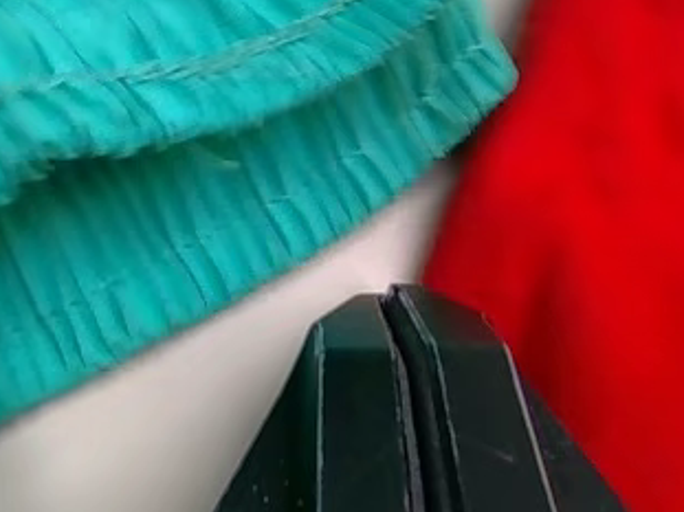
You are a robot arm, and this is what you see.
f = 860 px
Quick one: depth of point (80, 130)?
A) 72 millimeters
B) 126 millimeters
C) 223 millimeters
A)
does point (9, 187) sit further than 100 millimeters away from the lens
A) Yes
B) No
B)
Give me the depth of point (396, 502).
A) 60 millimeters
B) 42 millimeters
A)
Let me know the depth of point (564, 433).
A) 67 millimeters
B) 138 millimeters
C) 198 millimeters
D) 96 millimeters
A)
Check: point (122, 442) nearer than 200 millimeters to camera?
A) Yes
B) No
A)
